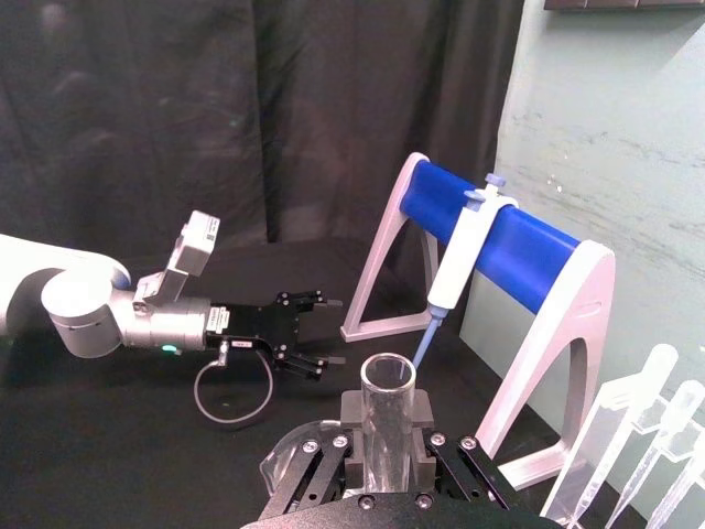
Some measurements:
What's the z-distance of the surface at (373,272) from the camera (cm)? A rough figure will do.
60 centimeters

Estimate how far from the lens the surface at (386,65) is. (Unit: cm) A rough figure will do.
81 centimeters

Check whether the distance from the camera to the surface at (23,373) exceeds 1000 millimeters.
No

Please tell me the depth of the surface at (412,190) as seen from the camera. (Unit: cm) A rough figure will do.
55 centimeters

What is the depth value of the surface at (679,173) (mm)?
618 millimeters

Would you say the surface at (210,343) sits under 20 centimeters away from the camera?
No

